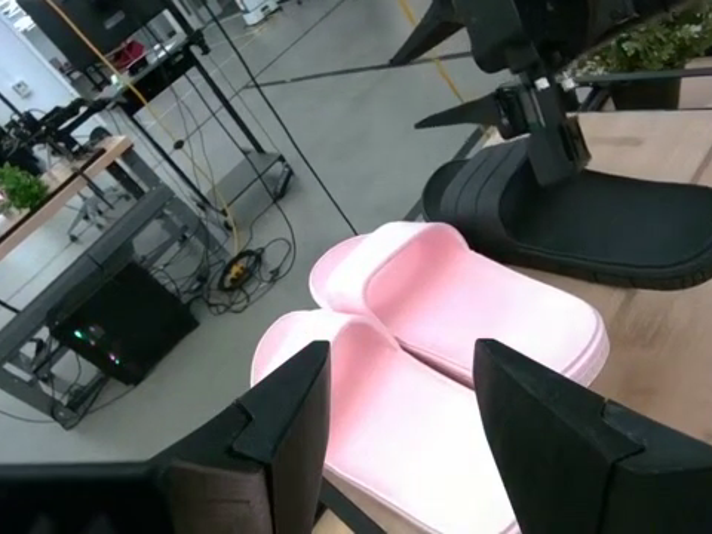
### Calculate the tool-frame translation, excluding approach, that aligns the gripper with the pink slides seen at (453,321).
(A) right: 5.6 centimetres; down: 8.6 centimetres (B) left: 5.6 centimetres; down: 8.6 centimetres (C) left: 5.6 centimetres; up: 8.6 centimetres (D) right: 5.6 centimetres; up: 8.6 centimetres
(A)

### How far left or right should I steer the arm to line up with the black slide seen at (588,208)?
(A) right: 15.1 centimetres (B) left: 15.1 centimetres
(A)

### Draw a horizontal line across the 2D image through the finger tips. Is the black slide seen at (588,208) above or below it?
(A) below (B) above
(B)

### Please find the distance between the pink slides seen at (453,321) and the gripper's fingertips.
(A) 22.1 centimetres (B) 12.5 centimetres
(A)

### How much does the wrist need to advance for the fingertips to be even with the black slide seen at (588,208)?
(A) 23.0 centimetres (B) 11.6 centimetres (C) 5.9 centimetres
(A)

